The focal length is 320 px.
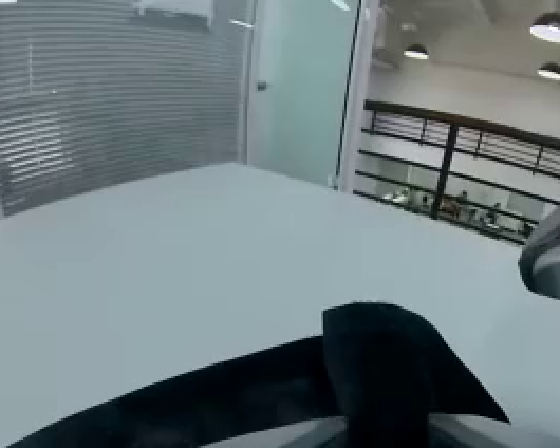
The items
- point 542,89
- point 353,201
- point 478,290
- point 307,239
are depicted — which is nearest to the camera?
point 478,290

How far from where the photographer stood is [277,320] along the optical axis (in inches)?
12.06

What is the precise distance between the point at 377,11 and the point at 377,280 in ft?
7.349

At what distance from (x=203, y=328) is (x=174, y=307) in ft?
0.163

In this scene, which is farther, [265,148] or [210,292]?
[265,148]

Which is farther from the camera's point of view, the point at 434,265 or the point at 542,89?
the point at 542,89

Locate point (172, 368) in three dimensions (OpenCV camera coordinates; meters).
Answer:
(-0.092, 0.113, 0.253)

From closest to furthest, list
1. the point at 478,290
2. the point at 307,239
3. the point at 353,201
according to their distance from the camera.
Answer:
the point at 478,290
the point at 307,239
the point at 353,201

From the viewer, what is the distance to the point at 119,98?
108.9cm

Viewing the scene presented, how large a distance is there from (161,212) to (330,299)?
14.37 inches

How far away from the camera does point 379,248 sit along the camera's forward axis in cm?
44.6

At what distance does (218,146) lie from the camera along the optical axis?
146.1cm

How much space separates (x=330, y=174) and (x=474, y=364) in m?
2.148

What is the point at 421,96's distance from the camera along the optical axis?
185.98 inches

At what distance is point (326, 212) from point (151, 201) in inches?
12.93

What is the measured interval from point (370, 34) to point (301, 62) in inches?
20.86

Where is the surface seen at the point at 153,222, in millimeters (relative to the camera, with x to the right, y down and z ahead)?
(-202, -4, 531)

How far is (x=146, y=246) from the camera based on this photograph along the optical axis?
17.93 inches

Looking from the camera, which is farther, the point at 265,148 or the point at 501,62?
the point at 501,62

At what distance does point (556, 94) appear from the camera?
11.411ft

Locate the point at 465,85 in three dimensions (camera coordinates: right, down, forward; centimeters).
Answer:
(272.1, -227.7, 425.2)

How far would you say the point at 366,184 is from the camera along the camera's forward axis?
2738 millimetres

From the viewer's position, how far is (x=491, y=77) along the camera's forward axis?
13.057ft
